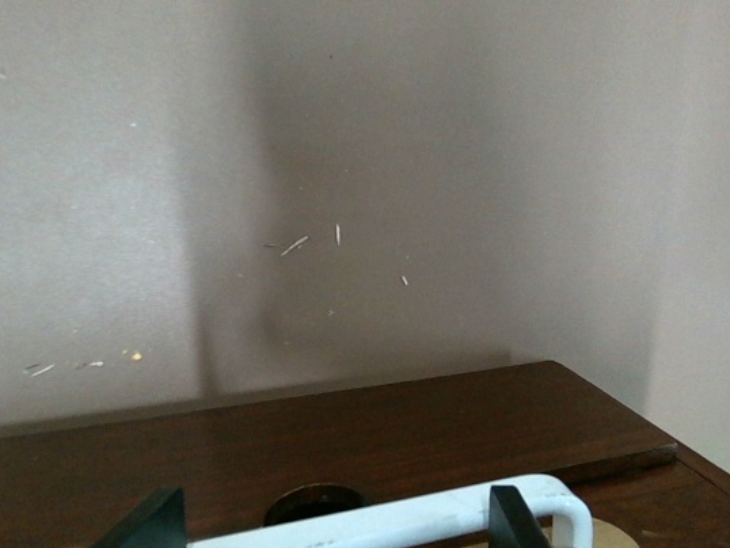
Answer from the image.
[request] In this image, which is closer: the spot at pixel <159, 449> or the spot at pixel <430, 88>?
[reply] spot at pixel <159, 449>
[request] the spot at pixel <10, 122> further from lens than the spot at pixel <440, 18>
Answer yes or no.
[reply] No
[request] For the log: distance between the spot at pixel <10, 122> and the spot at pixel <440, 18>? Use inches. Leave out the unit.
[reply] 8.3
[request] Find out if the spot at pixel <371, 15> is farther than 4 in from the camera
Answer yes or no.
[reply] Yes
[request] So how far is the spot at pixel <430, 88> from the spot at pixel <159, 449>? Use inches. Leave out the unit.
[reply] 8.9
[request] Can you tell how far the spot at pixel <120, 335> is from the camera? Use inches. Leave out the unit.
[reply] 10.6
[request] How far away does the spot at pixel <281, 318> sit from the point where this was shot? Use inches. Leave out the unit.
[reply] 11.3
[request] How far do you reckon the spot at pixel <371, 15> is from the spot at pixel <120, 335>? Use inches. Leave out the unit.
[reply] 8.1
